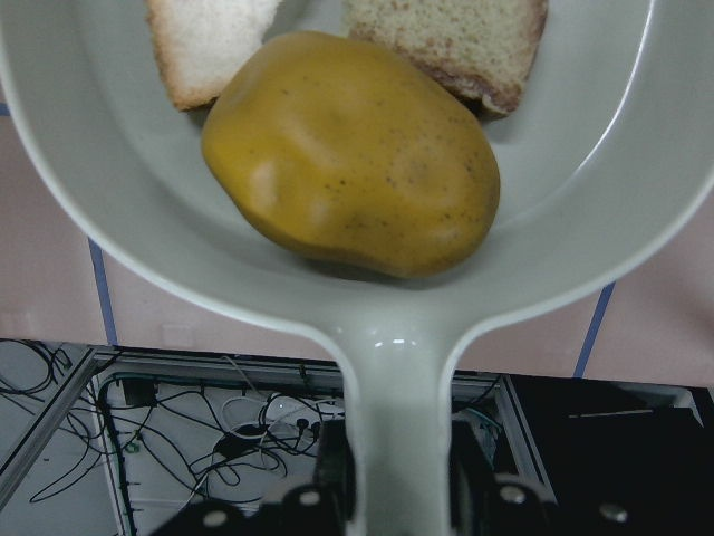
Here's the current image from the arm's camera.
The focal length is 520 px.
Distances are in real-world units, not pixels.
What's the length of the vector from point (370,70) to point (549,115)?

About 83 mm.

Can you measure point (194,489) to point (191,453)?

About 126 mm.

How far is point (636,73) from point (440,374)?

About 129 mm.

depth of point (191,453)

About 1572 mm.

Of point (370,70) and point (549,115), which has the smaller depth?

Point (370,70).

